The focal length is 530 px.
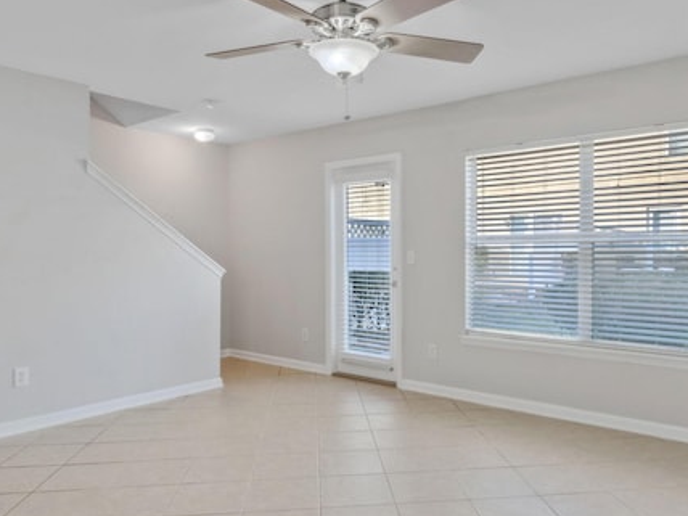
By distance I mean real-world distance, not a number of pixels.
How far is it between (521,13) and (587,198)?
1.54m

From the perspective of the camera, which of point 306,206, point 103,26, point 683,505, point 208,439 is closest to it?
point 683,505

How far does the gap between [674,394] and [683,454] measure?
1.25 feet

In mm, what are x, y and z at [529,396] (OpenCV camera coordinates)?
(1410, 1047, 3958)

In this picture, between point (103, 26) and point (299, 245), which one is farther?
point (299, 245)

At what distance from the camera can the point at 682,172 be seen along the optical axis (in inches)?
130

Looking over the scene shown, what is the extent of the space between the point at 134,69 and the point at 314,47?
1.85m

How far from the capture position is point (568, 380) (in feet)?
12.3

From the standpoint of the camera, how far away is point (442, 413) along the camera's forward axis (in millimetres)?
3996

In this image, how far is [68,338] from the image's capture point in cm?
401

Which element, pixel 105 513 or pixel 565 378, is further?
pixel 565 378

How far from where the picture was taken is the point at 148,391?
14.7 ft

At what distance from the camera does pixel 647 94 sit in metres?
3.41

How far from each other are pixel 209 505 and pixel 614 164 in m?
3.27

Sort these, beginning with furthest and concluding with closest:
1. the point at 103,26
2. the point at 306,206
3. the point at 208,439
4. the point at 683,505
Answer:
the point at 306,206 → the point at 208,439 → the point at 103,26 → the point at 683,505

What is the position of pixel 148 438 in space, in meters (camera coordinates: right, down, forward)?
(-1.28, 1.19, 3.63)

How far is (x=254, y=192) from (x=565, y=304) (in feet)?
11.7

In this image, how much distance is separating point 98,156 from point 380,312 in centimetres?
298

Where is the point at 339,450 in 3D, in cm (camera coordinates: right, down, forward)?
(-2, 119, 331)

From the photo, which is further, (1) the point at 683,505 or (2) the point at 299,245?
(2) the point at 299,245

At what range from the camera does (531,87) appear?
3.93 meters

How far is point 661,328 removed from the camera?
3.38 meters

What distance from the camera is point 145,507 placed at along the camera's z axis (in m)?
2.64
